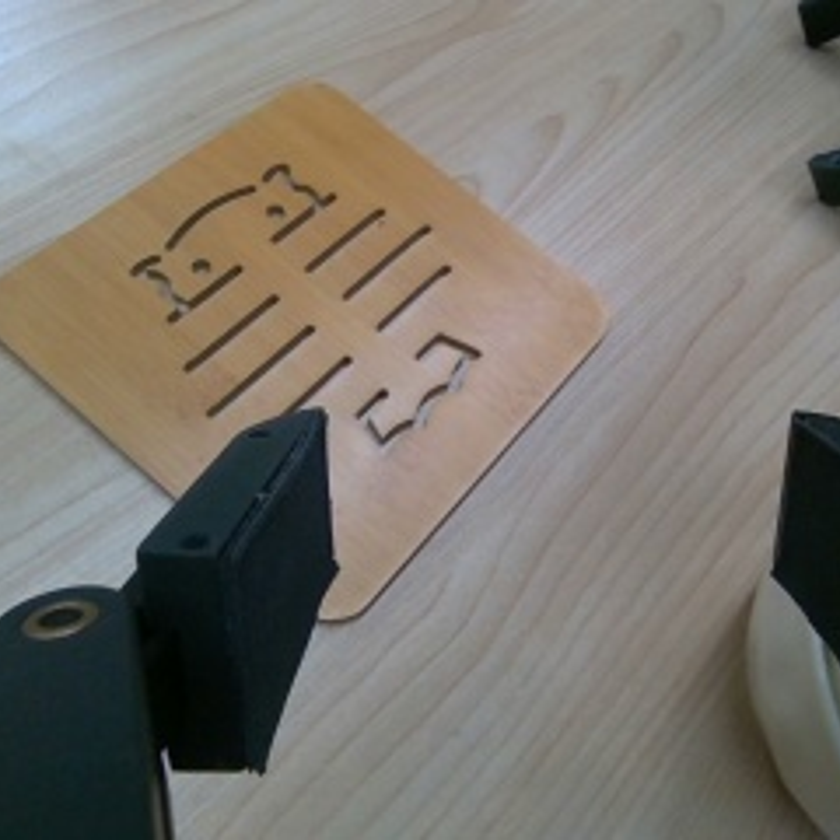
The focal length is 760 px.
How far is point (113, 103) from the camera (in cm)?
25.2
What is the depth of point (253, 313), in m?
0.227
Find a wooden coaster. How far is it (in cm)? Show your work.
Location: (295, 278)
Opposite edges: (144, 187), (477, 476)
Apparent span = sqrt((477 - 144)^2 + (476 - 187)^2) = 441 px
True span ≈ 13.9 cm
Distance from the camera = focal length * true span / apparent span = 760 * 13.9 / 441 = 24.0 cm
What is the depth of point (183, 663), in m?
0.072
